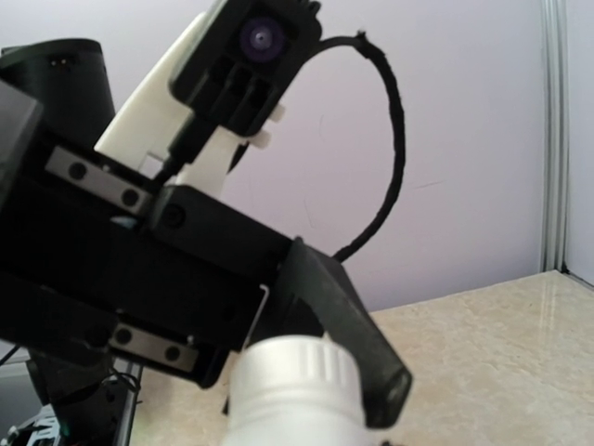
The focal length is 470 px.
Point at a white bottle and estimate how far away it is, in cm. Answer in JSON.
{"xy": [295, 385], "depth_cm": 8.9}
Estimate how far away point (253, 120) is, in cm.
15.7
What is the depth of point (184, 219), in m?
0.153
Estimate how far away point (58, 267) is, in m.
0.141
